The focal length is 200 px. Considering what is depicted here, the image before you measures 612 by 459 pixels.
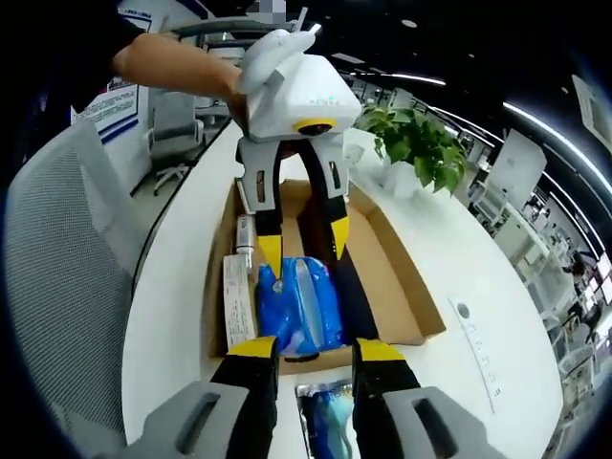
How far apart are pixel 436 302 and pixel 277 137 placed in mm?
385

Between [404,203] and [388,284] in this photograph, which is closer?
[388,284]

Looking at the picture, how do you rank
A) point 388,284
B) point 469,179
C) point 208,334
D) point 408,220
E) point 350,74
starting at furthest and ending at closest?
point 350,74
point 469,179
point 408,220
point 388,284
point 208,334

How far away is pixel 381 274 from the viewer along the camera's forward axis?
1.100 feet

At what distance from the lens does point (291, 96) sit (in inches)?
3.32

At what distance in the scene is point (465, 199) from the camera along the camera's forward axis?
334.1 cm

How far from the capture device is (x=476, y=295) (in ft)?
1.242

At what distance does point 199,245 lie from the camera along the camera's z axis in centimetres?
30.4

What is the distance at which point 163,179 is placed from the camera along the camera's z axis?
4.999 ft

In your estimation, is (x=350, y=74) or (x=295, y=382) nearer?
(x=295, y=382)

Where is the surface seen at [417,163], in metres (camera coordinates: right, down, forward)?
(0.275, -0.222, 0.469)

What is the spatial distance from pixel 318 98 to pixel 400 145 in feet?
1.534

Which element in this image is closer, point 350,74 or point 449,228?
point 449,228

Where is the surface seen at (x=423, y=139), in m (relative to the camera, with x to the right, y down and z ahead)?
(0.306, -0.305, 0.462)

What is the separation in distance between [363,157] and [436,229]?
51.7 centimetres

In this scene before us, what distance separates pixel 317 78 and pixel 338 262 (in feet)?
0.698

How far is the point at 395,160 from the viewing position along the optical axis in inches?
18.53

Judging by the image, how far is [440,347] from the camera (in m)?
0.263

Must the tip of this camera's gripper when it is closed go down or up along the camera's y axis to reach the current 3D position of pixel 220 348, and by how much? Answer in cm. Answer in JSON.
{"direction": "down", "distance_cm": 3.9}

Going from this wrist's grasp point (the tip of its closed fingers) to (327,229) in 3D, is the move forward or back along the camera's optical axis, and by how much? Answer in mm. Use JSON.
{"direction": "forward", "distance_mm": 68}

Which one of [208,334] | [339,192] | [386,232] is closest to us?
[208,334]

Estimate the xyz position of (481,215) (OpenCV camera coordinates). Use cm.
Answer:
(262.6, -47.5, 239.8)

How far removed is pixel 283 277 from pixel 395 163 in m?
0.525

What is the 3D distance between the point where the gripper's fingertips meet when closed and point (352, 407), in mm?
98

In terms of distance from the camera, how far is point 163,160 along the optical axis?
1421mm

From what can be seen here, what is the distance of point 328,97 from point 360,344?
139 millimetres

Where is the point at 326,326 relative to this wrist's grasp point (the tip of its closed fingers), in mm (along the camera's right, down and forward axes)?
(0, 32, 77)
